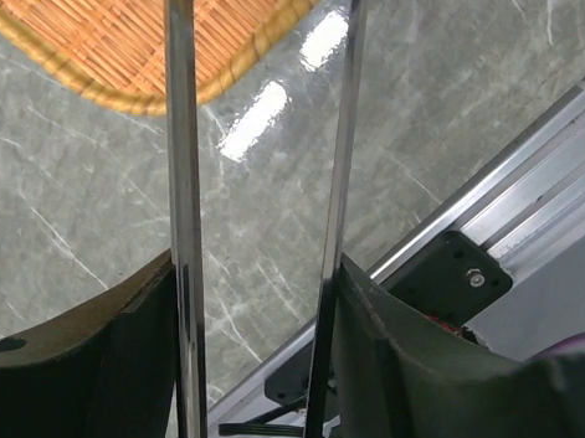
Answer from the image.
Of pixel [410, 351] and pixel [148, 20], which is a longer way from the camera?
pixel [148, 20]
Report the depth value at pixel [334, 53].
0.254 meters
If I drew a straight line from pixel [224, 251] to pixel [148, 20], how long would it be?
0.153 meters
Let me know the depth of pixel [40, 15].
0.217 meters
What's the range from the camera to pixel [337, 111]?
0.272 meters
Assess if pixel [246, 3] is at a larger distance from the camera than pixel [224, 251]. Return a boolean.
false
